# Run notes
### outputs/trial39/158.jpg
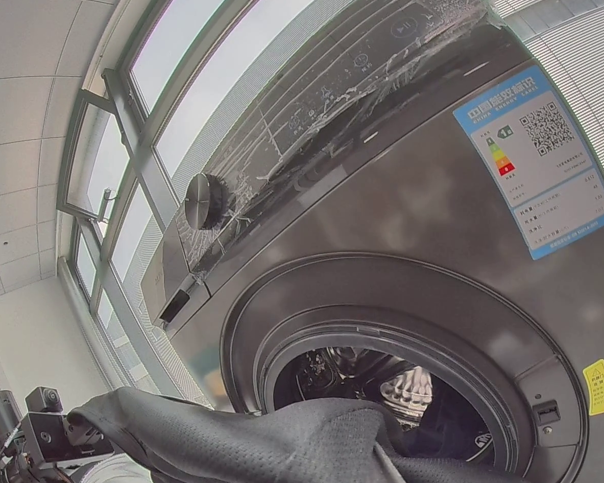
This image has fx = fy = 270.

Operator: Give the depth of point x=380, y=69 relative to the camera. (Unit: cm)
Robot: 16.2
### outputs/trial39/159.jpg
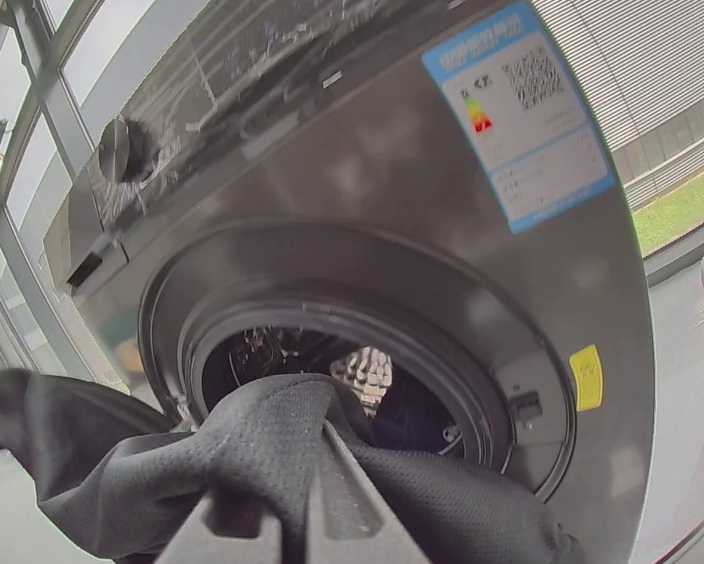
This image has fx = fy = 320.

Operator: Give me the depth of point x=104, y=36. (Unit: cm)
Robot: 90.9
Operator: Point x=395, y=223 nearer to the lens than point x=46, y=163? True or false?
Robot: true
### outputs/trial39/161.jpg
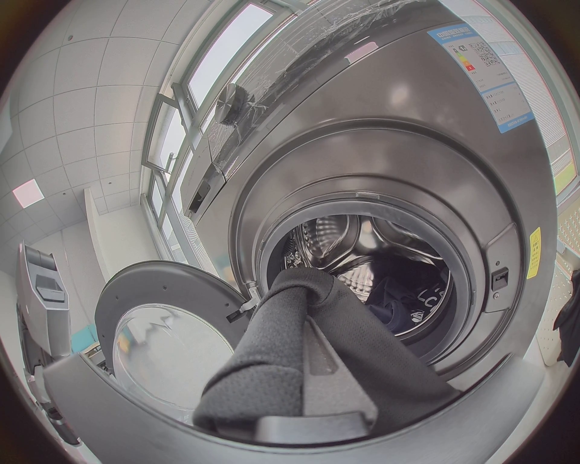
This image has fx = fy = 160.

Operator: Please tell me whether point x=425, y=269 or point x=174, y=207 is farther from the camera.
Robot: point x=174, y=207
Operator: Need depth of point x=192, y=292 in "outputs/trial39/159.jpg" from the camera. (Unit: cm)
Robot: 27.6
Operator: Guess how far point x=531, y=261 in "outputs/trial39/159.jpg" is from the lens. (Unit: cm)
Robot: 18.2
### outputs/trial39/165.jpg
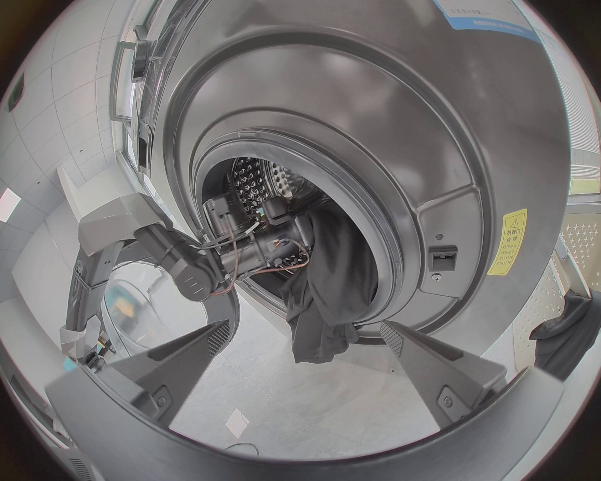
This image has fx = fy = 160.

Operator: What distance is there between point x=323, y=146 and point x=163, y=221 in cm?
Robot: 22.4
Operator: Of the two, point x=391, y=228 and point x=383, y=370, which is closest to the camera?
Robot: point x=391, y=228
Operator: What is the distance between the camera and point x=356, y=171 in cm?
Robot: 9.7
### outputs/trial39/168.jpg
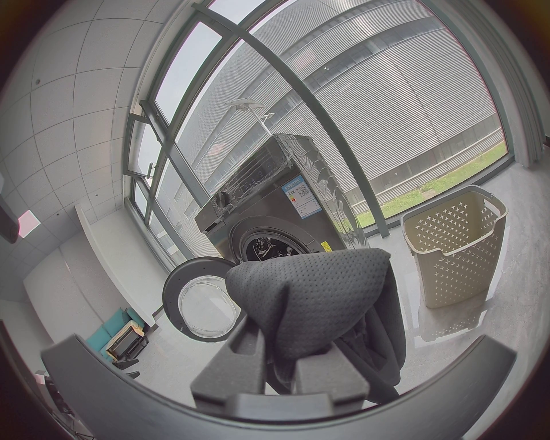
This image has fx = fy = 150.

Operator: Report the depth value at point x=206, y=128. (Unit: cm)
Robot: 131.1
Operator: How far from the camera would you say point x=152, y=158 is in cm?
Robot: 182.9
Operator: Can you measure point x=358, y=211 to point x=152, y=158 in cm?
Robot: 283.5
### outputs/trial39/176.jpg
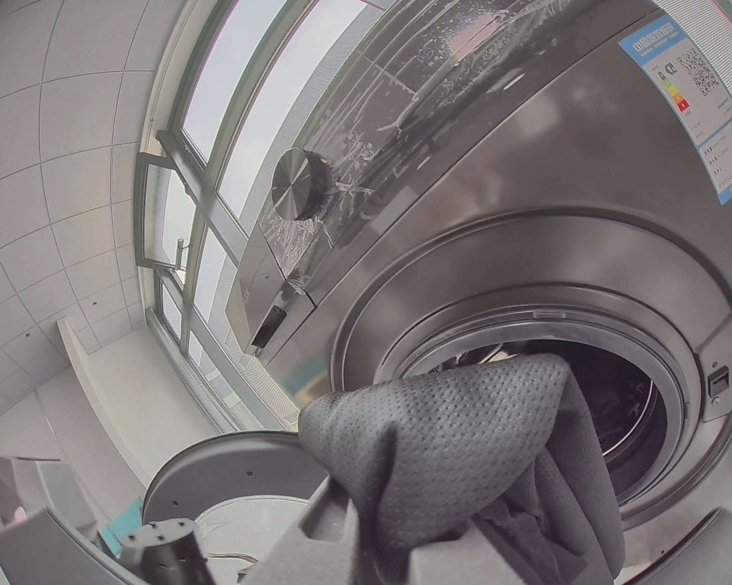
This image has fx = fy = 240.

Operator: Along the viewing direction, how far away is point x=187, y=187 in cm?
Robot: 146.8
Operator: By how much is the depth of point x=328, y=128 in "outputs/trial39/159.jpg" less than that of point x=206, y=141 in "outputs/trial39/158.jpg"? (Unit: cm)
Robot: 126.7
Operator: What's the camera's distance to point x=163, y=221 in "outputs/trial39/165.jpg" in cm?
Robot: 18.2
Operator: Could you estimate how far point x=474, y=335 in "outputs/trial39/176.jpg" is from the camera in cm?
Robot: 17.1
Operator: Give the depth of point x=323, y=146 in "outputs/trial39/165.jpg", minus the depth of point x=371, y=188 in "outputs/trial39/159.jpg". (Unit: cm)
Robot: -9.0
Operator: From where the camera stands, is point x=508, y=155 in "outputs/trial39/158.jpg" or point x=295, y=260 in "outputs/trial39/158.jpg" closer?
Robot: point x=508, y=155 in "outputs/trial39/158.jpg"
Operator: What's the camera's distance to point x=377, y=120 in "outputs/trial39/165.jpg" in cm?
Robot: 7.0
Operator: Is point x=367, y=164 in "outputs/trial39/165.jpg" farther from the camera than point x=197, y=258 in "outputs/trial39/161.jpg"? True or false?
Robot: false
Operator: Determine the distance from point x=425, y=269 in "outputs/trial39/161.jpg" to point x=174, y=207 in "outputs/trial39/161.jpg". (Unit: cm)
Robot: 310.3
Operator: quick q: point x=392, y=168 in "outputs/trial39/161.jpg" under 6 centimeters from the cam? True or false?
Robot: false
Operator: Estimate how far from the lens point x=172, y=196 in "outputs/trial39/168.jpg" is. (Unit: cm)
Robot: 212.7
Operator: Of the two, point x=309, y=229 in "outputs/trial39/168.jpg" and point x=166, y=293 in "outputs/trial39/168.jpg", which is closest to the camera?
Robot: point x=309, y=229 in "outputs/trial39/168.jpg"
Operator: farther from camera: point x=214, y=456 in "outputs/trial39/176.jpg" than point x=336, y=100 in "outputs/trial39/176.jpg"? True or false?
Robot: true
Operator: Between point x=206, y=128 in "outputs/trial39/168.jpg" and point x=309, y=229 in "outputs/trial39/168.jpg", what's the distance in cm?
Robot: 154.6
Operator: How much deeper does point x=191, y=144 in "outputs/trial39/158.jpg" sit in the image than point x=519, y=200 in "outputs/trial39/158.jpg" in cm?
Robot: 138.3
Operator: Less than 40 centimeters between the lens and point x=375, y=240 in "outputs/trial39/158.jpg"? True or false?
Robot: true
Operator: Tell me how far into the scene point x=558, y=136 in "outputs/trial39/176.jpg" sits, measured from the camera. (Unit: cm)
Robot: 9.9
